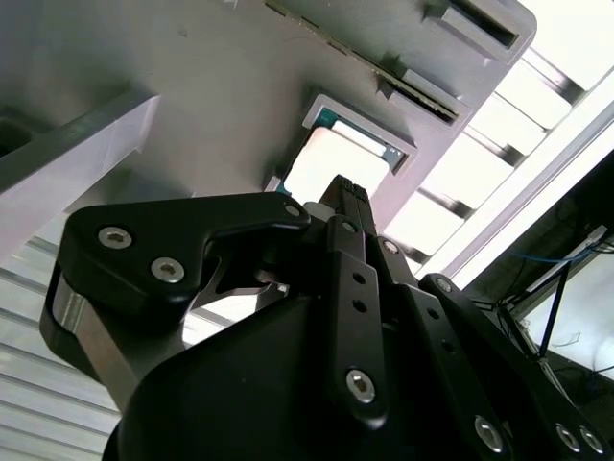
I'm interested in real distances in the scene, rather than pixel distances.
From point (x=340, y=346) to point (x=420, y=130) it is 15 cm.
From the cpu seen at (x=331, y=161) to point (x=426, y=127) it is 5 cm.
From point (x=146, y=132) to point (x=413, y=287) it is 16 cm.
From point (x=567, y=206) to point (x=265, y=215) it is 135 cm.
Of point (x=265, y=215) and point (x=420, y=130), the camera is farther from point (x=420, y=130).
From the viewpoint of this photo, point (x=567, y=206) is 117 cm away.
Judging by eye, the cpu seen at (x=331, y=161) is 19 cm from the camera.
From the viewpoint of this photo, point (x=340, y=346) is 7 cm away.
